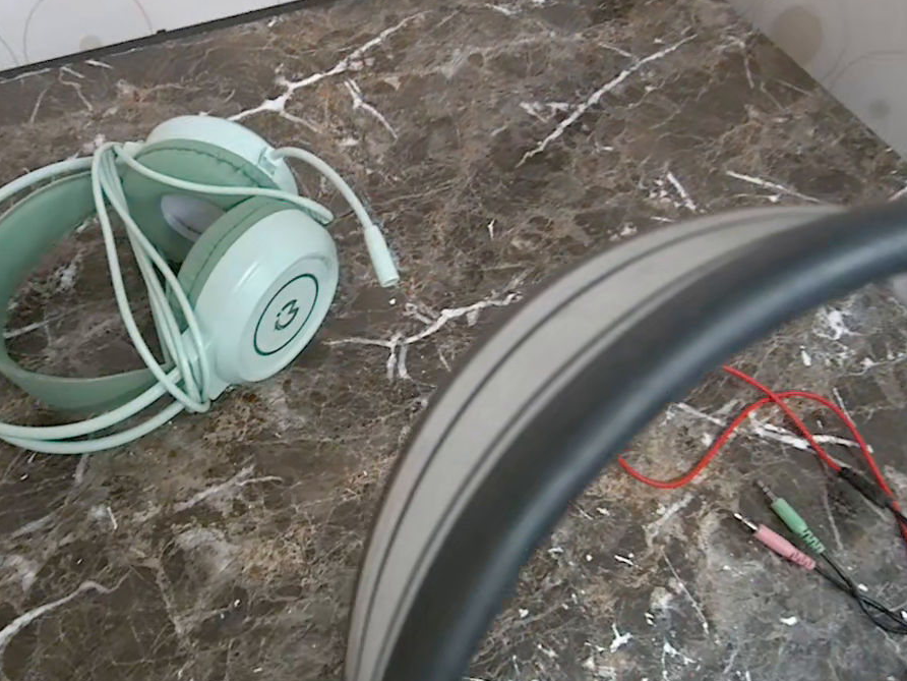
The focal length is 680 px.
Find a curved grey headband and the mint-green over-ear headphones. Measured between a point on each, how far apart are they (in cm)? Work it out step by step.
Curved grey headband: pixel (619, 335), depth ≈ 6.5 cm
Mint-green over-ear headphones: pixel (205, 208), depth ≈ 38.2 cm
Offset in the image plane ≈ 12.9 cm
Depth offset = 38.2 - 6.5 = 31.7 cm
Straight-line distance = sqrt(offset in the image plane^2 + depth offset^2) = sqrt(12.9^2 + 31.7^2) = 34.2 cm
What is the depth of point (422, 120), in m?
0.553
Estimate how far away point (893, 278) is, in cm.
6.2
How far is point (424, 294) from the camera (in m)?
0.467
